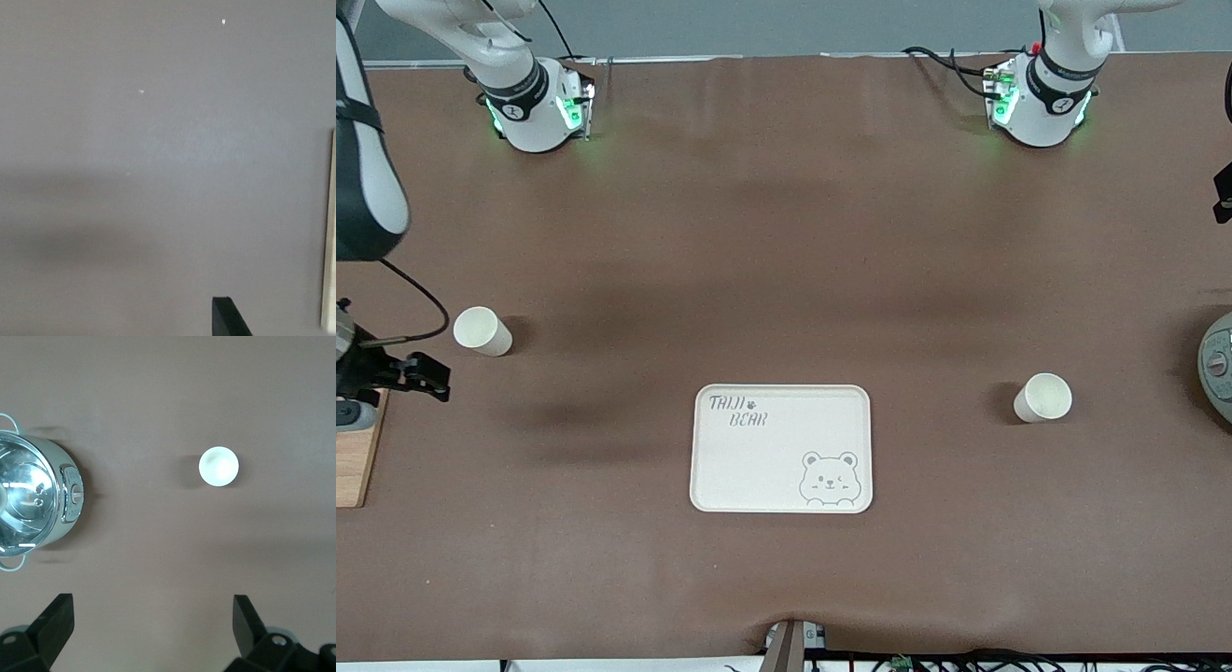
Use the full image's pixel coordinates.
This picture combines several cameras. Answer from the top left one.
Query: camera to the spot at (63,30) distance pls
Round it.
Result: Depth: 42 cm.
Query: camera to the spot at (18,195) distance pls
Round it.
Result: Depth: 42 cm.
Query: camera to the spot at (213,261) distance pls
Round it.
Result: Depth: 44 cm.
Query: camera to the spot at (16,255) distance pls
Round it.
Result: Depth: 42 cm.
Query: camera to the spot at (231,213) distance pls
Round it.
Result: Depth: 44 cm.
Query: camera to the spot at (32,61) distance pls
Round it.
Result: Depth: 42 cm.
